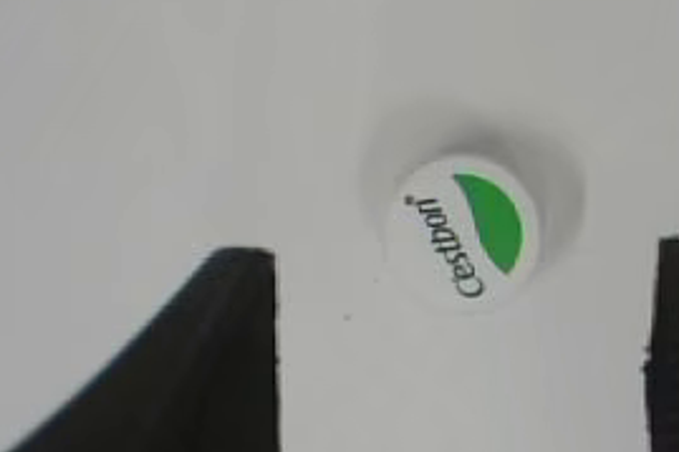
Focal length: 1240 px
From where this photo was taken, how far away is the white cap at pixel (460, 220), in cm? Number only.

22.2

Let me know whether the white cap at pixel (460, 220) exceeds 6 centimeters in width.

No

